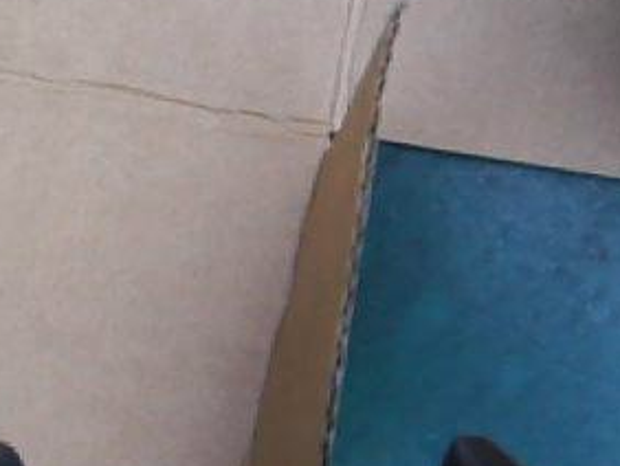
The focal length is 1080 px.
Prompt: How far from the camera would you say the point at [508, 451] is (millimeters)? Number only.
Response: 234

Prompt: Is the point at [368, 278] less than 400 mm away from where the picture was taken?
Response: Yep.

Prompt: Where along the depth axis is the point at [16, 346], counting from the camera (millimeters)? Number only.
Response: 251

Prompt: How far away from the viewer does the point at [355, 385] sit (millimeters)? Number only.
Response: 241

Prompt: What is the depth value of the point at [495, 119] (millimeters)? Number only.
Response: 236

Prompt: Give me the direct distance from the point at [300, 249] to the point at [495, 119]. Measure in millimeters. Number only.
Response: 50

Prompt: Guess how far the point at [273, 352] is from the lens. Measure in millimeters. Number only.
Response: 236

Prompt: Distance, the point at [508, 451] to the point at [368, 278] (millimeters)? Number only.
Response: 47

